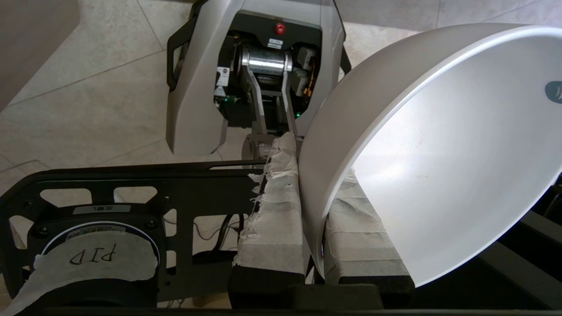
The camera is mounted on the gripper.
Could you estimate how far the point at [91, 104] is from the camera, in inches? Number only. 40.7
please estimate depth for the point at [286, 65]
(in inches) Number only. 35.5
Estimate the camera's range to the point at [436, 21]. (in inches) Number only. 47.2
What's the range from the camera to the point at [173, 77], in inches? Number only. 33.5
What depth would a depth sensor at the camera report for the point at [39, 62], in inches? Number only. 23.0
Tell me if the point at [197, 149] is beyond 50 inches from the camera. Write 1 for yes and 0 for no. 0
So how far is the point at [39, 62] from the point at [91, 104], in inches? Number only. 19.2
